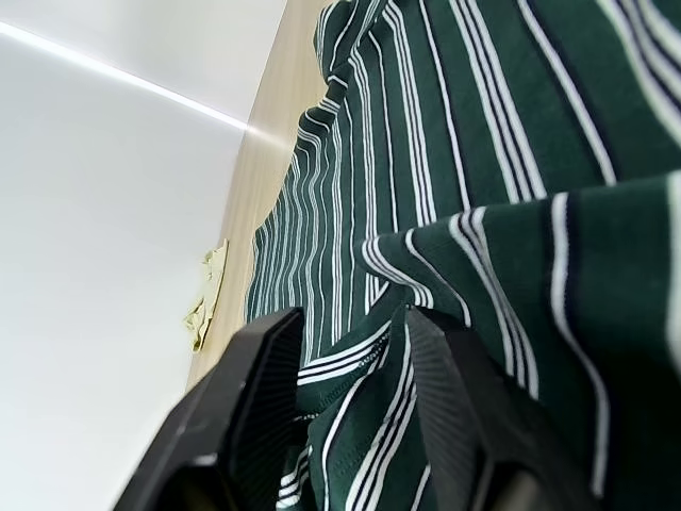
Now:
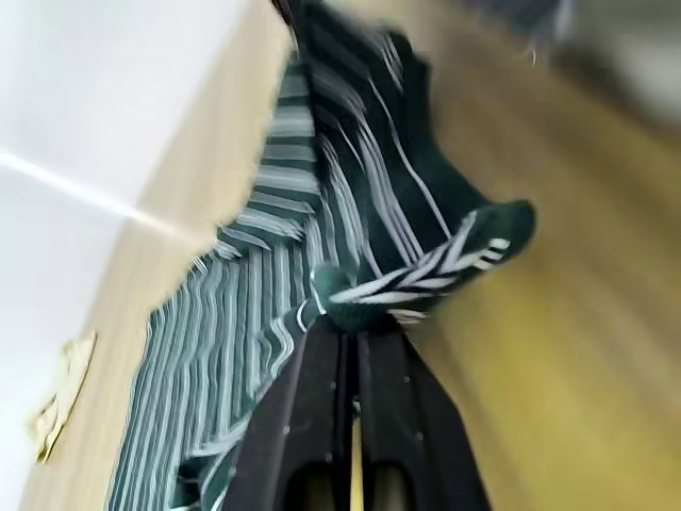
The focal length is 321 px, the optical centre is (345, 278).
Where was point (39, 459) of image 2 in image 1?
[196, 347]
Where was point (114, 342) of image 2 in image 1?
[243, 244]
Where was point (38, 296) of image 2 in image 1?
[180, 207]
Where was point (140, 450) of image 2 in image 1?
hidden
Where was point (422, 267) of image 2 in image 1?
moved
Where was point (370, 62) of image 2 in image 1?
out of view
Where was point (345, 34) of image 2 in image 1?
out of view
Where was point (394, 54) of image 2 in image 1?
out of view
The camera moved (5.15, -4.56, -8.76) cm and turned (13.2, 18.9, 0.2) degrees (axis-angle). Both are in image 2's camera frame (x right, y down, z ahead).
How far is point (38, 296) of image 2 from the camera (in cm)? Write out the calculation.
Match in image 1: (180, 207)
Lens distortion: small
Without the rotation = (180, 207) rotated by (-13.2, -18.9, -0.2) degrees = (19, 275)
Shift in y = 275 - 296 = -21 px
Pixels from centre = 275 - 278 = -3 px
Depth = (focal length × move down - pixels from centre × move ahead) / shift = (321 × (-4.56) - (-3) × (-8.76)) / (-21) = (-1463.76 - 26.28) / (-21) = -1490.04 / (-21) = 71.0 cm
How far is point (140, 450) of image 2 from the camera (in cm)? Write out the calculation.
Match in image 1: hidden, so can't triangulate
Depth ≈ 28.6 cm
